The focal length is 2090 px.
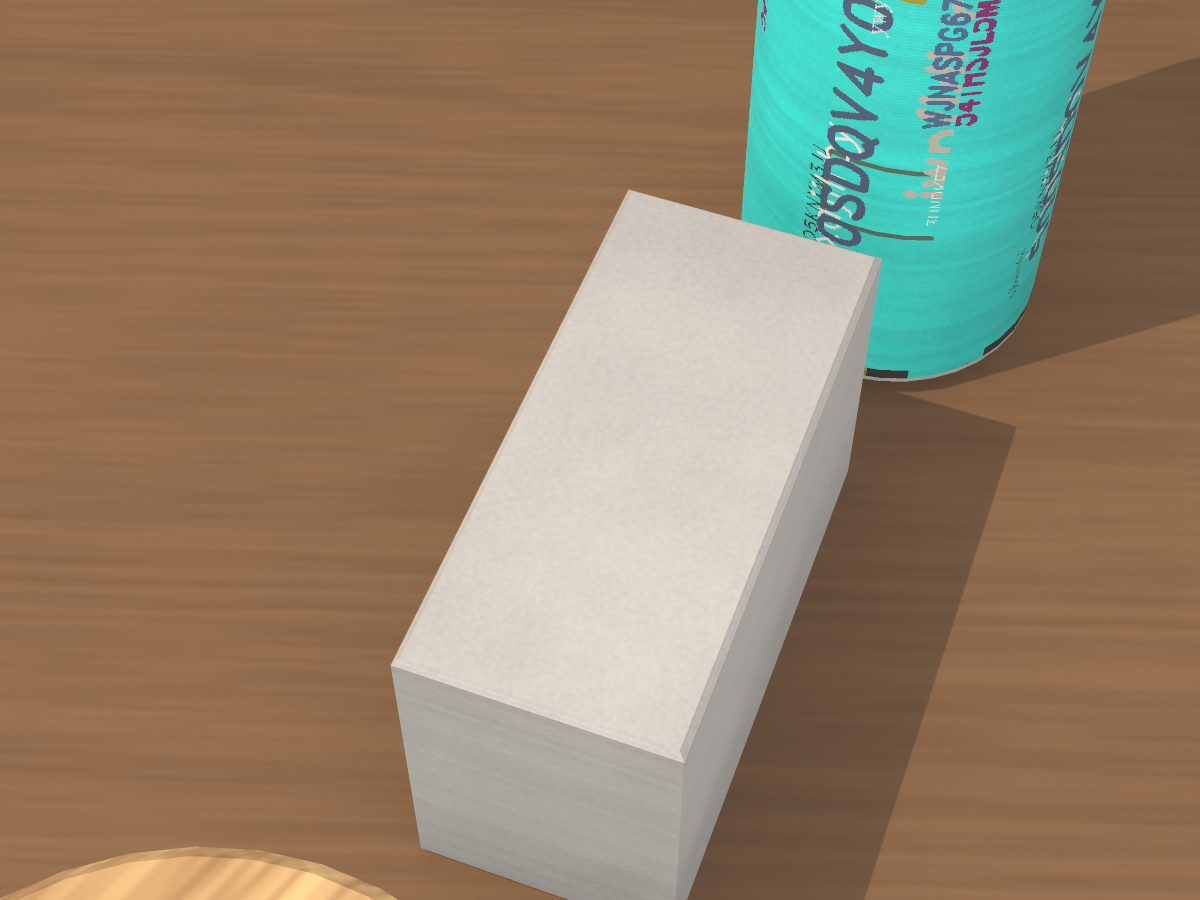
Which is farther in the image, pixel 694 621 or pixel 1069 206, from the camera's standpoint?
pixel 1069 206

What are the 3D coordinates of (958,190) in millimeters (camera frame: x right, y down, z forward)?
(56, -40, 325)

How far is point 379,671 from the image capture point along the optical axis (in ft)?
1.10

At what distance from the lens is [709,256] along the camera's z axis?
311mm

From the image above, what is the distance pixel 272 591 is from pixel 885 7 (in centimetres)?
13.6

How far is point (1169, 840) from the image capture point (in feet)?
1.04

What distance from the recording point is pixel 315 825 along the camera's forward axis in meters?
0.32

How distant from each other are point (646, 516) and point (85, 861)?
10.4cm

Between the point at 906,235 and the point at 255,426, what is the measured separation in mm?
117

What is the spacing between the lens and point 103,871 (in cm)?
21.3

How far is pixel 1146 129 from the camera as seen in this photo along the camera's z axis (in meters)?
0.41

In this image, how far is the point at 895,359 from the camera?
359 mm

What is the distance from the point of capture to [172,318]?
378 mm

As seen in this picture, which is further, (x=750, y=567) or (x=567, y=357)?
(x=567, y=357)

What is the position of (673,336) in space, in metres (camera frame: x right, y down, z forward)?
(0.011, -0.016, 0.302)

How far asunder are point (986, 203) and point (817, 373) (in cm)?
5.2
